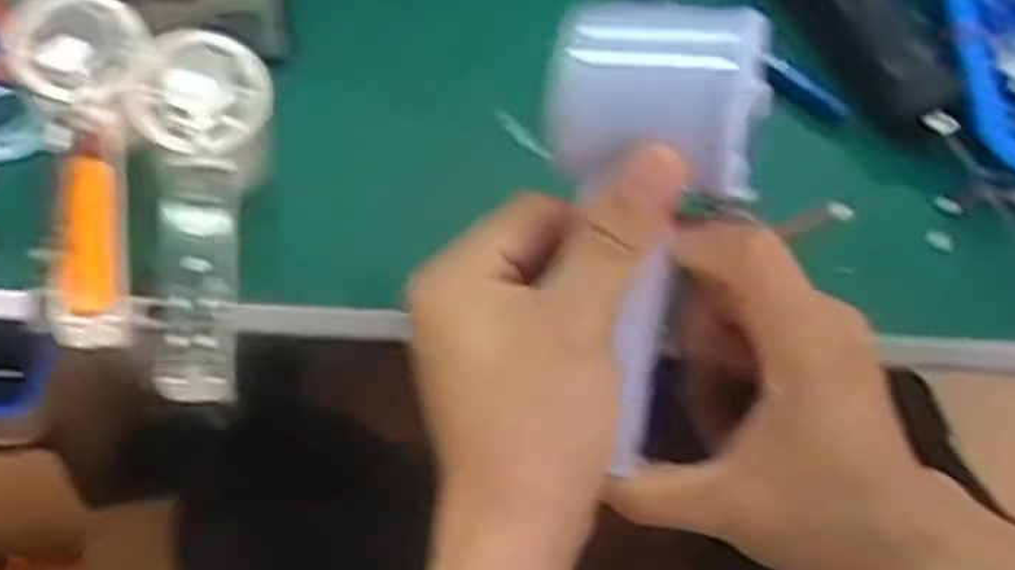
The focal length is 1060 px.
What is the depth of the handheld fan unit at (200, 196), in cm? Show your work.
Edge pixels: (200, 29), (200, 406)
Actual span ≈ 16.2 cm
Span in pixels = 406 - 29 = 377 px
Distance = focal length * actual span / span in pixels = 1060 * 16.2 / 377 = 45.5 cm
